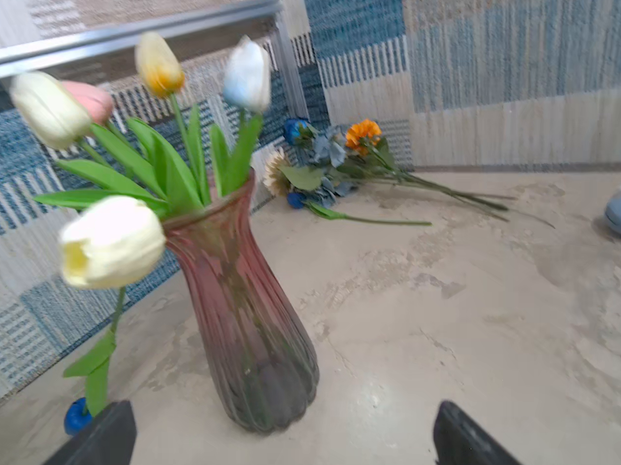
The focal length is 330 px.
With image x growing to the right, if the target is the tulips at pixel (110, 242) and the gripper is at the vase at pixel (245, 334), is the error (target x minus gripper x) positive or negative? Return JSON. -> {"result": "negative"}
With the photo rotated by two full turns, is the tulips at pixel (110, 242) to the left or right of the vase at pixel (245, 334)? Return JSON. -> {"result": "left"}
